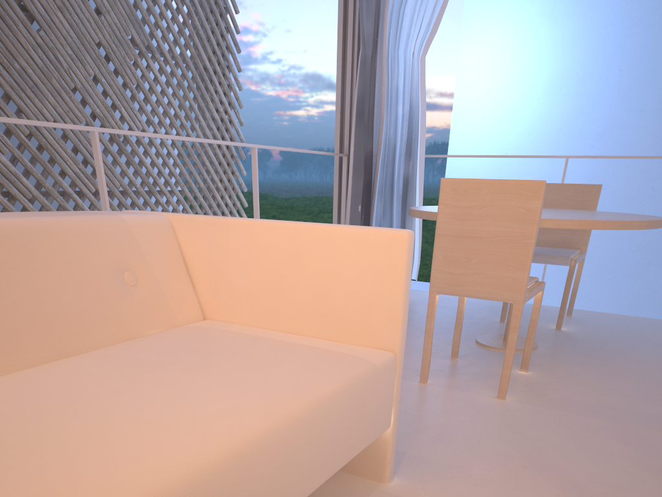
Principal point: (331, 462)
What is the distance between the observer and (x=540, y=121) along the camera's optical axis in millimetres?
6782

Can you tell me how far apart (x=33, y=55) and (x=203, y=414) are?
3.06m

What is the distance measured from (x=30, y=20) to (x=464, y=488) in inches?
126

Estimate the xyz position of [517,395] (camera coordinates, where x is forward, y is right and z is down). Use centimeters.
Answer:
(115, 40, -15)

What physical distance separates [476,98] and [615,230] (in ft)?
8.33

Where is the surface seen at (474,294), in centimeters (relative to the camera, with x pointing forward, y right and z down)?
(106, 29, -34)

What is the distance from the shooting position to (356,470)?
2.65 ft

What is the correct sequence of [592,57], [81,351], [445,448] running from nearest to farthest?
[81,351] < [445,448] < [592,57]

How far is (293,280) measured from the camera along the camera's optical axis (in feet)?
2.40

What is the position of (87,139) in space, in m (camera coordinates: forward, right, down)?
(2.87, -1.31, -1.74)

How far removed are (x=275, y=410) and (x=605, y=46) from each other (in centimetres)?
811

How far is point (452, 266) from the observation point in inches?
41.8

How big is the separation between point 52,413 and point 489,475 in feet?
2.01

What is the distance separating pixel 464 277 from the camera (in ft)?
3.47

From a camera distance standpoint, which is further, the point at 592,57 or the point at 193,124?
the point at 592,57

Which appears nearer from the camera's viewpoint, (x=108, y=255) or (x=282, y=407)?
(x=282, y=407)

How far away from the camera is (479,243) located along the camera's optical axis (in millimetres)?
1020

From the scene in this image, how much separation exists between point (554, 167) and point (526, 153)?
41 cm

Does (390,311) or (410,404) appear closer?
(390,311)

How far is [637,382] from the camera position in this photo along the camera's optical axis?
1.24 meters

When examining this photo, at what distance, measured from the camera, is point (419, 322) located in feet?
5.64

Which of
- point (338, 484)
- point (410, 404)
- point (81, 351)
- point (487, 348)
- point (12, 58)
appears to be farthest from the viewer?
point (12, 58)

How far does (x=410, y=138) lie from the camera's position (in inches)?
74.0
